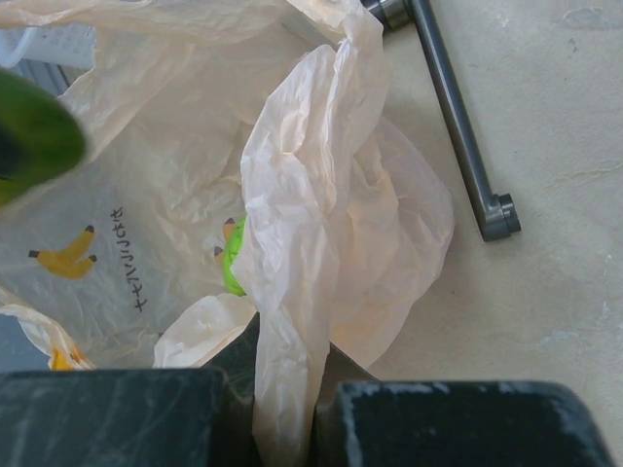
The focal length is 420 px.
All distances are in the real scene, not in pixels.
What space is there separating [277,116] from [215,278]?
22.8 centimetres

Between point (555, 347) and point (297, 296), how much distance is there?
0.22m

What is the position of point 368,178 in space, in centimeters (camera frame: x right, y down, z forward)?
(2.2, -2.2, 17.0)

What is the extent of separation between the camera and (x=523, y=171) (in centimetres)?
26.6

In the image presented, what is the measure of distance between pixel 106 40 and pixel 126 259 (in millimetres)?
145

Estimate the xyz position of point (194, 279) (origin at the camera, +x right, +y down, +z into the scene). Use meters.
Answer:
(-0.091, 0.036, 0.322)

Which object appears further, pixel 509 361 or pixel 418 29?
pixel 418 29

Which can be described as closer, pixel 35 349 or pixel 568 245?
pixel 568 245

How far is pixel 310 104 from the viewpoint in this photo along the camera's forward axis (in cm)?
11.5

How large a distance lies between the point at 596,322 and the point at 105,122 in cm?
32.0

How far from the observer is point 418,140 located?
301 millimetres

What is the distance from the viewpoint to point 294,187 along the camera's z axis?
0.342 ft

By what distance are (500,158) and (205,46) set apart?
0.21 m

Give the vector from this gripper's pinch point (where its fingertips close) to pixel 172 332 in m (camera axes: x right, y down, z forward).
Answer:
(-0.062, 0.023, 0.066)

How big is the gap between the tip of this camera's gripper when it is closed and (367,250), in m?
0.04

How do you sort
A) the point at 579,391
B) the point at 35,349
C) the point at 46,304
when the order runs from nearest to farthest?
the point at 579,391 → the point at 46,304 → the point at 35,349

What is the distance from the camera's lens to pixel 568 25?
264mm

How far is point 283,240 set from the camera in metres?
0.10

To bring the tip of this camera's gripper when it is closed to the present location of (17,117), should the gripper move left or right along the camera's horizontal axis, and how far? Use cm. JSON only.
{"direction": "left", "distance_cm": 10.4}

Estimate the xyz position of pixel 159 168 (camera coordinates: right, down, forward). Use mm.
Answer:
(-114, -48, 311)

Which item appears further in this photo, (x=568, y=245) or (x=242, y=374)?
(x=568, y=245)

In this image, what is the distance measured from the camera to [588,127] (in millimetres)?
252

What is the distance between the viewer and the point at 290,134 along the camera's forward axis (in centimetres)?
11.2

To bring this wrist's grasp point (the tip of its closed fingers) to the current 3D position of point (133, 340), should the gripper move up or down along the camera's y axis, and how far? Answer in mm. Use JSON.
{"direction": "down", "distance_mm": 48}

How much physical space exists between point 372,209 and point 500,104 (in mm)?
164

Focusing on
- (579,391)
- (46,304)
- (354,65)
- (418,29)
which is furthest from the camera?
(418,29)

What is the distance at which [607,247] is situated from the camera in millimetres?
240
